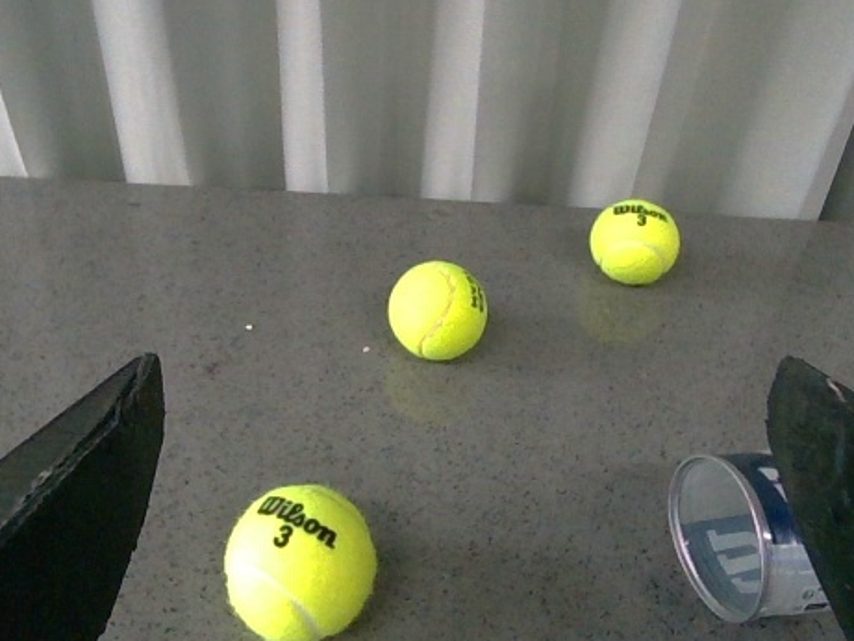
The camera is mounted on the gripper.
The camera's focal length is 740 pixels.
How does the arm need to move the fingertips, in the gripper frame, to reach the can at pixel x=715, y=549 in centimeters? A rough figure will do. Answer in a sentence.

Shift 16 centimetres right, 27 centimetres down and 17 centimetres forward.

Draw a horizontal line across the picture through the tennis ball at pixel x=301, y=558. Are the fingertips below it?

No.

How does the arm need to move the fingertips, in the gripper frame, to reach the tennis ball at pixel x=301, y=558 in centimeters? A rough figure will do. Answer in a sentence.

Shift 5 centimetres left, 21 centimetres down and 12 centimetres forward.

